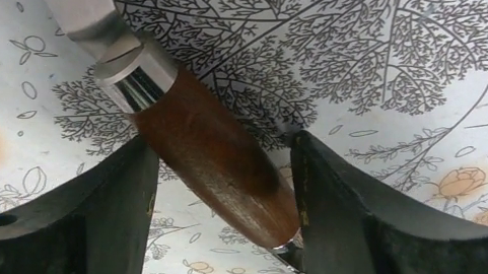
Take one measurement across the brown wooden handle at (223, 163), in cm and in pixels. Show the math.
Physical span ≈ 2.2 cm
Endpoints: (195, 191), (251, 137)
Apparent span = √((251 - 195)² + (191 - 137)²) = 78 px
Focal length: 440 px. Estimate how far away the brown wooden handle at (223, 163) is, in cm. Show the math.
Depth = focal length · physical span / apparent span = 440 · 2.2 / 78 = 12.4 cm
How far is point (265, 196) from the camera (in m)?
0.127
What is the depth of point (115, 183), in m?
0.096
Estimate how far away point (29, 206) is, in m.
0.084
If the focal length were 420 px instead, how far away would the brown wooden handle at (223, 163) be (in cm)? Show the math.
Depth = focal length · physical span / apparent span = 420 · 2.2 / 78 = 11.8 cm
